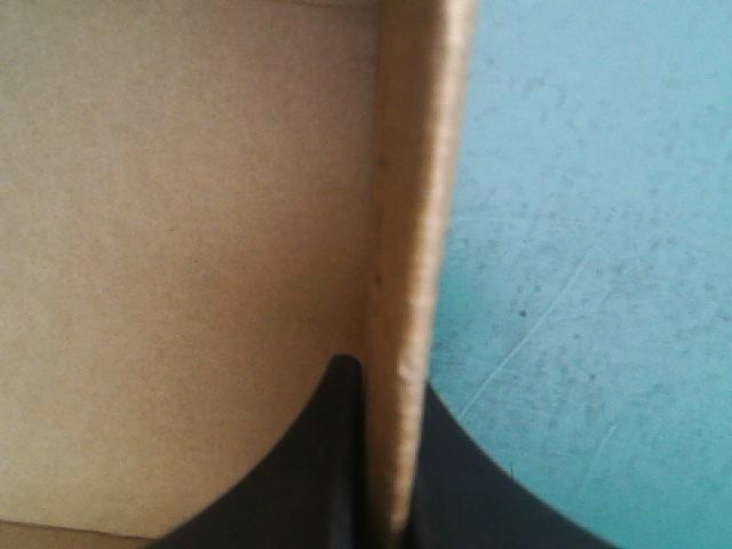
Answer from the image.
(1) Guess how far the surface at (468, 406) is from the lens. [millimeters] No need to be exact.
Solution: around 190 millimeters
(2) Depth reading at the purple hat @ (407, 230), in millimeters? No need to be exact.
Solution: No purple hat in view, so I can't say.
